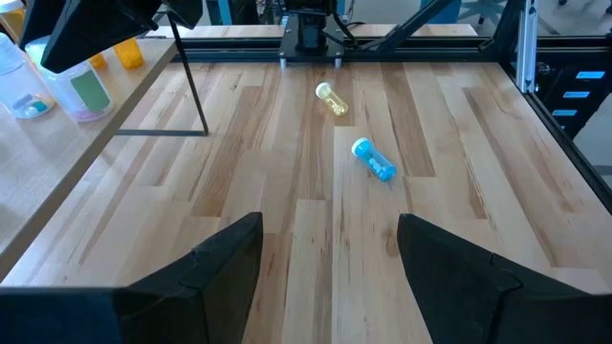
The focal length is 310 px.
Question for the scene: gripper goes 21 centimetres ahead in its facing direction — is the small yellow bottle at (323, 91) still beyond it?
Yep

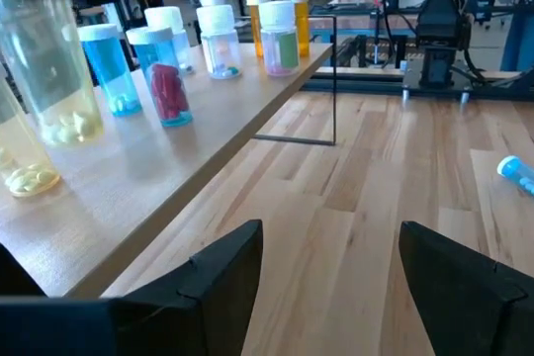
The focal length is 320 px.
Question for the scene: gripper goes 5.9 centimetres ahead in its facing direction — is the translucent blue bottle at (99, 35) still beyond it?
Yep

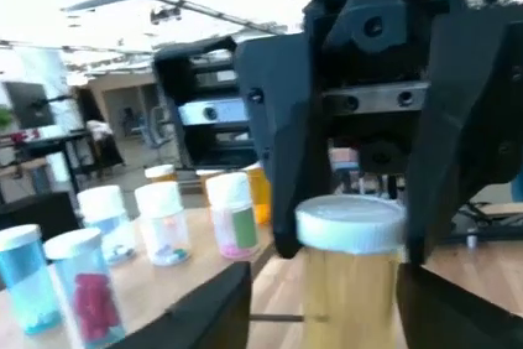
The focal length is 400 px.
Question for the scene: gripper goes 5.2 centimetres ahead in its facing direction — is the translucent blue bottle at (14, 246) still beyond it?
Yep

